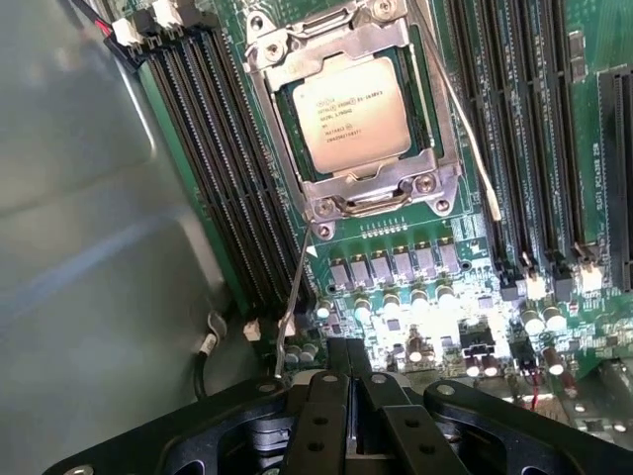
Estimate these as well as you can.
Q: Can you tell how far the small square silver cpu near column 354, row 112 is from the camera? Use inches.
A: 6.3in
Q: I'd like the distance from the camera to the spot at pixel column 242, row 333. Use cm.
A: 22.7cm
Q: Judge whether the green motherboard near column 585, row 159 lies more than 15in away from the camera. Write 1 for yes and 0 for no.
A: 0
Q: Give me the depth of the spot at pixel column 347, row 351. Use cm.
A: 13.7cm
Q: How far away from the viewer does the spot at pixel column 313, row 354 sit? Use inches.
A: 8.7in
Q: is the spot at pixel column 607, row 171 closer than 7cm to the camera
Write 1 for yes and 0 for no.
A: 0
